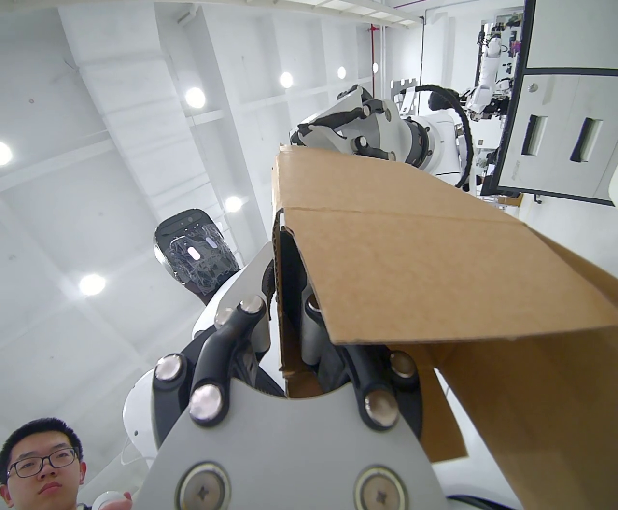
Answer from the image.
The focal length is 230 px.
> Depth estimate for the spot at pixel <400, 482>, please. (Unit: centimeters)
5 centimetres
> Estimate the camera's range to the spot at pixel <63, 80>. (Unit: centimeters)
219 centimetres
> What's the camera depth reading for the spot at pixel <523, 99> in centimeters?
60 centimetres
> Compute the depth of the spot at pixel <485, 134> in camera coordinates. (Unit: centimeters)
475 centimetres
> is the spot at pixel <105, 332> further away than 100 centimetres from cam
yep
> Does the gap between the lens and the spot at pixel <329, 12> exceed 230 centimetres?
yep
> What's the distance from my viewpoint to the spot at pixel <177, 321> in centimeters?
365 centimetres
